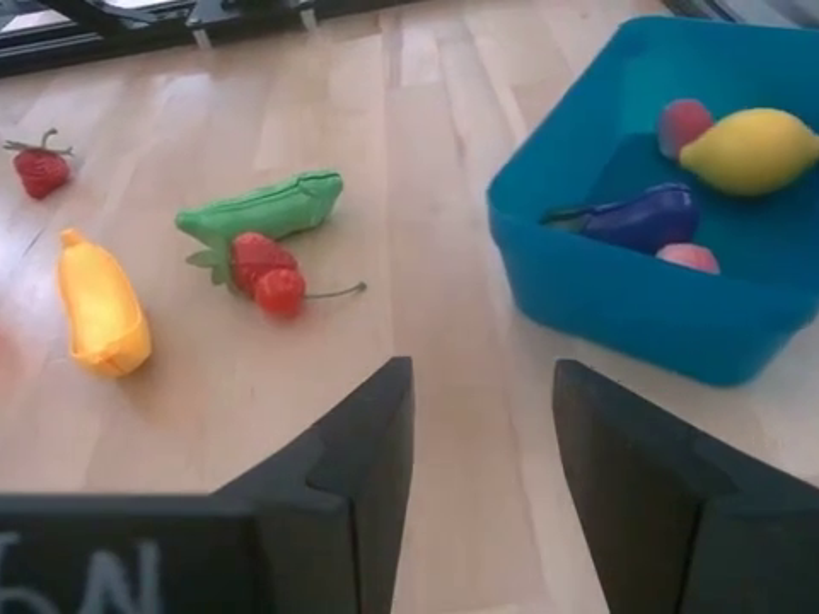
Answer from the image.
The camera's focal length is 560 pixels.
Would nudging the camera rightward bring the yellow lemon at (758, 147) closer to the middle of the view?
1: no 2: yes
2
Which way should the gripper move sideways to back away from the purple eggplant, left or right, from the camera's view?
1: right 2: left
2
